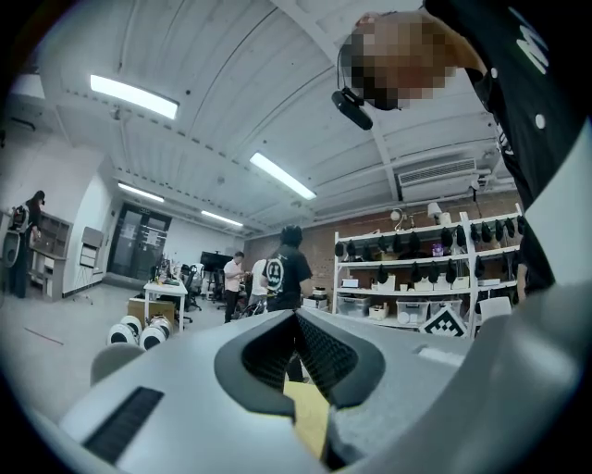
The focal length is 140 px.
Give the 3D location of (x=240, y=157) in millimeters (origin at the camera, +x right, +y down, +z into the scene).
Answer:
(-901, -1339, 2041)

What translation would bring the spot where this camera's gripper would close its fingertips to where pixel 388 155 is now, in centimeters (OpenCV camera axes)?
(126.8, -119.8, 145.1)

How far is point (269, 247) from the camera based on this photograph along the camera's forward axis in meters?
4.85

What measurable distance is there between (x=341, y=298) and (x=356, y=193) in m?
2.10

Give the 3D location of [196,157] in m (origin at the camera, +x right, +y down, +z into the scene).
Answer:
(-1.526, -1.251, 1.719)

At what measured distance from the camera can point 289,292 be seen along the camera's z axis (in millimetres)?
1059

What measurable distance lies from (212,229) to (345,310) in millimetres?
5008

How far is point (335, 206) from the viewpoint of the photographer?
11.139 feet

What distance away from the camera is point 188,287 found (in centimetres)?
219.1

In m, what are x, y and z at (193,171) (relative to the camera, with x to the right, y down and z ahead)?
(-2.094, -1.383, 2.351)

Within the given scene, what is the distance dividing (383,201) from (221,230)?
528.5 cm

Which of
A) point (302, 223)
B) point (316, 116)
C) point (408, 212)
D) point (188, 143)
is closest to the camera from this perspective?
point (316, 116)

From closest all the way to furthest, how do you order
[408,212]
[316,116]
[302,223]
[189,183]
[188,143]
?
[316,116], [188,143], [408,212], [189,183], [302,223]

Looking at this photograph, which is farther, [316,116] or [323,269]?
[323,269]

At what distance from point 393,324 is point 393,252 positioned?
3.363 ft

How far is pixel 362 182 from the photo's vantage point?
2.40 meters

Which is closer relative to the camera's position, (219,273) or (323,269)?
(323,269)

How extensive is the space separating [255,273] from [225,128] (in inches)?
93.24

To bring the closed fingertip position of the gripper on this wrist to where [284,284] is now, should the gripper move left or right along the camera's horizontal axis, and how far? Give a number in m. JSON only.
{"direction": "left", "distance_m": 0.095}

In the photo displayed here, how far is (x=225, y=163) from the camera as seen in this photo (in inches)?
80.32

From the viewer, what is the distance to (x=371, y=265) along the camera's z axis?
6.498 feet

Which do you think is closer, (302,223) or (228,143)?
(228,143)

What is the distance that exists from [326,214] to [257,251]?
9.955ft

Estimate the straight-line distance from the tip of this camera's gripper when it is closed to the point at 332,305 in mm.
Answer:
3195

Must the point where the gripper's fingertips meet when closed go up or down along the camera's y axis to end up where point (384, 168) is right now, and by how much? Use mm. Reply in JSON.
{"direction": "up", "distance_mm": 1060}

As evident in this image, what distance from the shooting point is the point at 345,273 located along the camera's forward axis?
2800 mm

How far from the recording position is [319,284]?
322.9 centimetres
